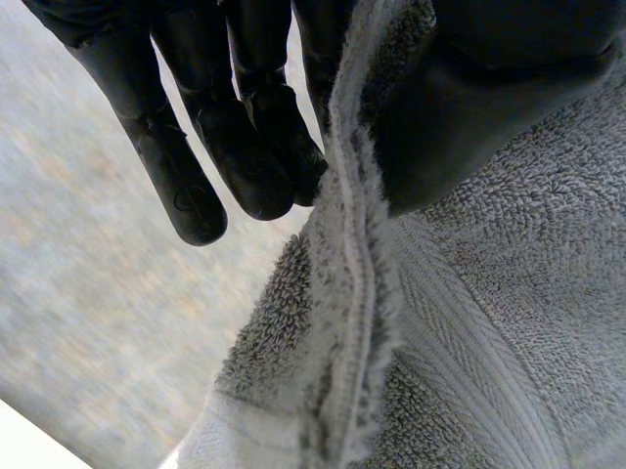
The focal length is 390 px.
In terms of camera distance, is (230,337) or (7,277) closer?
(7,277)

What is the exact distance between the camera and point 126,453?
58.7 centimetres

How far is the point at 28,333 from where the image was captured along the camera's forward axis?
539mm

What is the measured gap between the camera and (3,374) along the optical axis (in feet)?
1.731

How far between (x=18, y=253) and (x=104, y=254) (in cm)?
10.7

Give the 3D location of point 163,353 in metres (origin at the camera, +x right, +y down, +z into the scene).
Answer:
(-0.239, 0.184, 0.608)

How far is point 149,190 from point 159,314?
0.646 feet

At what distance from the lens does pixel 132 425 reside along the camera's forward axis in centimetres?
59.0

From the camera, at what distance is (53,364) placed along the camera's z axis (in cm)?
55.0

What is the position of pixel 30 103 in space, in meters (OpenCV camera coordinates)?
(-0.402, -0.192, 0.540)

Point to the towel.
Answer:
[460,332]

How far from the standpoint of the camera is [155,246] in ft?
1.978

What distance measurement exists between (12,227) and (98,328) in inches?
7.29

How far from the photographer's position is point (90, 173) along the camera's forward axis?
56.9 centimetres

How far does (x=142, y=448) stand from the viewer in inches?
23.43

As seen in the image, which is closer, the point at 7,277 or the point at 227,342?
the point at 7,277
